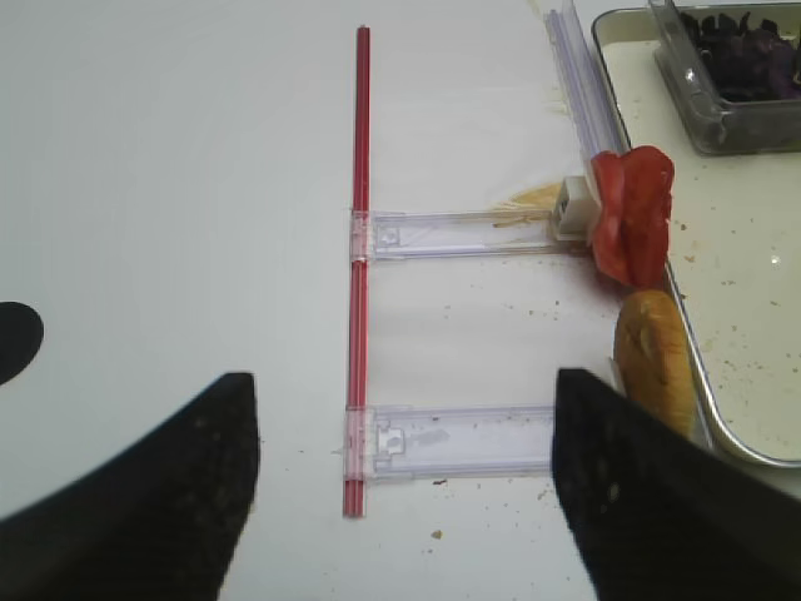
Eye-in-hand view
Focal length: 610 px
### how far left-right is the red strip @ [357, 353] relative to the hand
Report lengths in cm.
2.5 centimeters left or so.

### Would the hand remain short of the red strip @ [357, 353] following a 30 centimeters forward move along its axis? Return a boolean.
false

